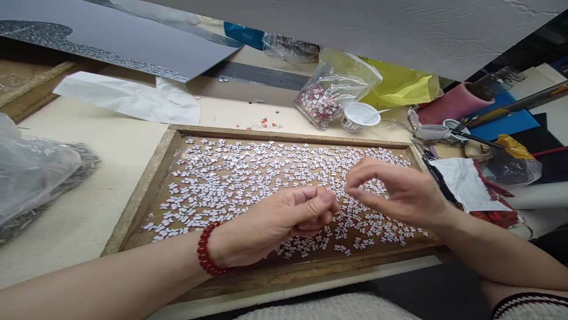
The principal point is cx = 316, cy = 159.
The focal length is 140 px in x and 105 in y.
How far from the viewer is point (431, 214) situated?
128 mm

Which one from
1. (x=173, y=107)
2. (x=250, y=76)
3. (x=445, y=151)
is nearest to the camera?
(x=173, y=107)

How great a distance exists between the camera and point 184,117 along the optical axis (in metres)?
0.244

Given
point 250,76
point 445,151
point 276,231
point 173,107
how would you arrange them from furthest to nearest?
1. point 445,151
2. point 250,76
3. point 173,107
4. point 276,231

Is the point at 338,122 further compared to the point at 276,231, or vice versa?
the point at 338,122

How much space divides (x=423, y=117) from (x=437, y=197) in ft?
1.410

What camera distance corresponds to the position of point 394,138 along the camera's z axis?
369 millimetres

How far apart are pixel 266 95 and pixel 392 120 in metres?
0.344

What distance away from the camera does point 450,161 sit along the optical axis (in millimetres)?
327

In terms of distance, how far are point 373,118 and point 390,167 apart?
239 mm

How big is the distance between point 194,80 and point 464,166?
0.659 m

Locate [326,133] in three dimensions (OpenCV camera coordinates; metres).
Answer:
(0.022, -0.076, 0.312)

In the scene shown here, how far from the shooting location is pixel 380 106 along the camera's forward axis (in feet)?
1.234

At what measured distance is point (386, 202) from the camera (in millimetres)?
136

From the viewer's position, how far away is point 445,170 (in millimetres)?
311

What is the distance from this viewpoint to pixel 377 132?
36.6cm

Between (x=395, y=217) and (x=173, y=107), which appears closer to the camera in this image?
(x=395, y=217)

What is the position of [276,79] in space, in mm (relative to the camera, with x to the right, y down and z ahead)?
(-104, -271, 360)

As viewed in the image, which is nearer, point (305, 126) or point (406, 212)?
point (406, 212)

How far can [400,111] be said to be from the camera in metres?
0.424

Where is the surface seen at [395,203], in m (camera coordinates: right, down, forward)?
(0.076, 0.057, 0.135)

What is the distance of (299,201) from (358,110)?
296mm

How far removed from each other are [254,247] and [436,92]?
1.678 feet
